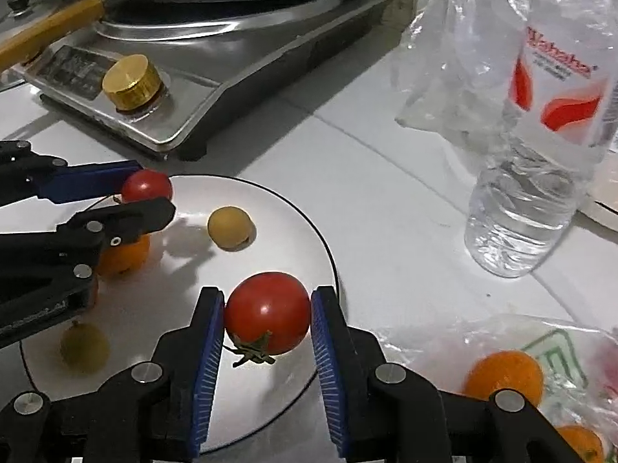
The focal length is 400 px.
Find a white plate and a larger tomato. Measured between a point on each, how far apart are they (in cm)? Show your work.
White plate: pixel (311, 236), depth: about 22.0 cm
Larger tomato: pixel (267, 312), depth: about 11.4 cm
Difference in the image plane: about 2.7 cm
Depth difference = 22.0 - 11.4 = 10.6 cm
Distance = sqrt(difference in the image plane^2 + depth difference^2) = sqrt(2.7^2 + 10.6^2) = 10.9 cm
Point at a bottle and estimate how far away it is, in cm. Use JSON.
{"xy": [556, 107], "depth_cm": 14.6}
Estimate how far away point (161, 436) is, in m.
0.063
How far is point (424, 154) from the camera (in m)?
0.317
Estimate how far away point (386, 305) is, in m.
0.218
